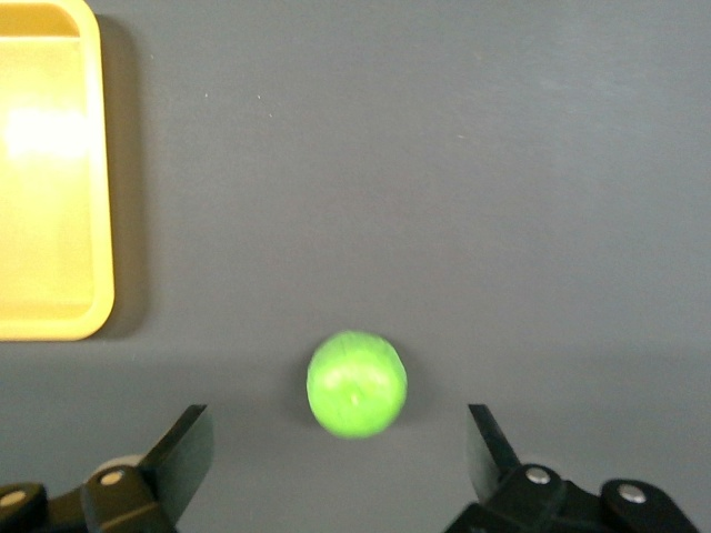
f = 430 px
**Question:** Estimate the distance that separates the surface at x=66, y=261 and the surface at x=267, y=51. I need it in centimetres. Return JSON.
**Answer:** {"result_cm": 23.8}

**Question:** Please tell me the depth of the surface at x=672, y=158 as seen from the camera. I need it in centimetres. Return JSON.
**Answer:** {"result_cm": 34.1}

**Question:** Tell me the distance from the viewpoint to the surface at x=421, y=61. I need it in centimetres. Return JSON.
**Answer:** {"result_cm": 33.7}

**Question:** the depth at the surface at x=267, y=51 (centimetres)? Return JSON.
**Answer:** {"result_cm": 33.9}

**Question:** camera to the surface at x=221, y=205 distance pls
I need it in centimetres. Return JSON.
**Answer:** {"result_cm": 34.9}

